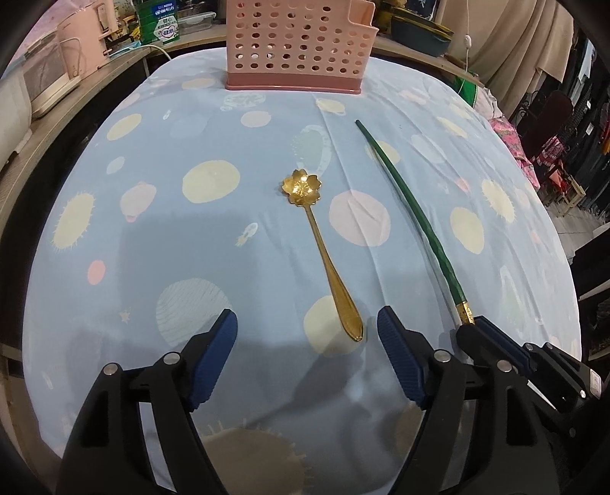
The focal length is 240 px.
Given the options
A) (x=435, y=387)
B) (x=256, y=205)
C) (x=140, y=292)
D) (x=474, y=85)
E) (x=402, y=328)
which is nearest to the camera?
(x=435, y=387)

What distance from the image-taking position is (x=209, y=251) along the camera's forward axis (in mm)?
138

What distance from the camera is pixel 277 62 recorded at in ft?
0.71

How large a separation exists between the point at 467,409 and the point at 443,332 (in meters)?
0.06

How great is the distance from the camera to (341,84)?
255mm

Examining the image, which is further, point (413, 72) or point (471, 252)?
point (413, 72)

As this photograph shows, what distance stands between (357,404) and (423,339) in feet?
0.18

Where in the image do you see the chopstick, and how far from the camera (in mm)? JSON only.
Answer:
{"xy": [417, 211], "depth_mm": 169}

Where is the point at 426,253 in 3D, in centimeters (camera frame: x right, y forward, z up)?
(8.8, 15.5, -0.4)

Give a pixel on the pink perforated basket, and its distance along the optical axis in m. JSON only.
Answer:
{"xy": [293, 45], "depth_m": 0.197}

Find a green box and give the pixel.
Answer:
[160, 23]

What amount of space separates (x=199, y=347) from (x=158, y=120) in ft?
0.83

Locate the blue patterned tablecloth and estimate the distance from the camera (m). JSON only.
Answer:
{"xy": [190, 248], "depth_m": 0.137}

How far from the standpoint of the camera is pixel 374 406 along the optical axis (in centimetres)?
10.4

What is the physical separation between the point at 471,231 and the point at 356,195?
0.371 feet

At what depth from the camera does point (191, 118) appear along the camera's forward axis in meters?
0.20

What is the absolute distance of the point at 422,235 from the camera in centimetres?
16.2

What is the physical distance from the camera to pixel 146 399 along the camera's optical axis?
0.06m

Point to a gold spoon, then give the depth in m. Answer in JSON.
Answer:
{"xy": [324, 251], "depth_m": 0.148}

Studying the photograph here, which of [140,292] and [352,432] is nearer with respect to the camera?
[352,432]

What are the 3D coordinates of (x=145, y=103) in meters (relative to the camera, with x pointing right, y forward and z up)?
(-0.217, 0.217, 0.194)

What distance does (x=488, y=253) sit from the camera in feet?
0.54
